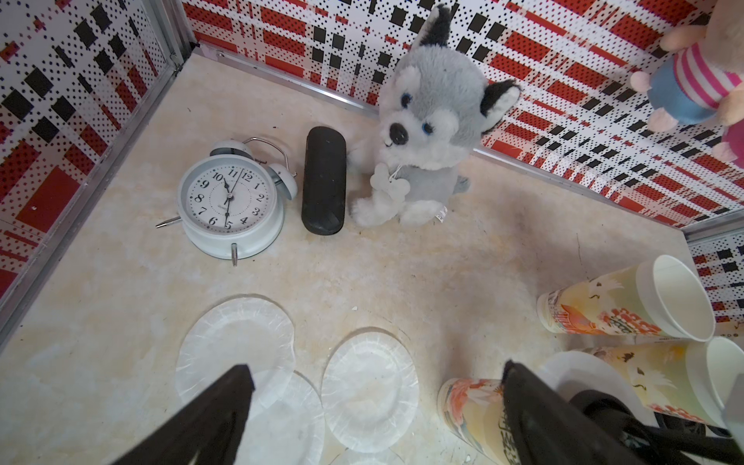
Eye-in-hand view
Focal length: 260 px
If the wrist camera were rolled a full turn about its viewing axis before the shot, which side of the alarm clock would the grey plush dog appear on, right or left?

right

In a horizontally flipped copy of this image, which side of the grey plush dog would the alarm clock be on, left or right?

right

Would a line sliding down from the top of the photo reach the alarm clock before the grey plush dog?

no

